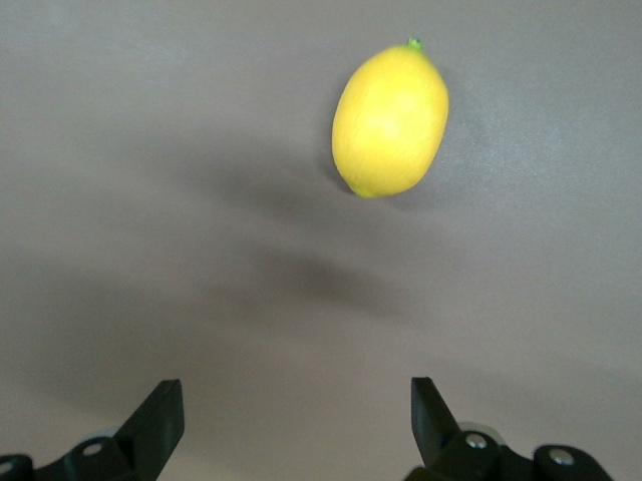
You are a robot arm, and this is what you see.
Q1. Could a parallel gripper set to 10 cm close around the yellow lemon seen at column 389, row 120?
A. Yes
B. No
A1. A. Yes

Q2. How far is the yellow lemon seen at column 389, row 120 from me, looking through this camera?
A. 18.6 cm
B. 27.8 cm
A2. A. 18.6 cm

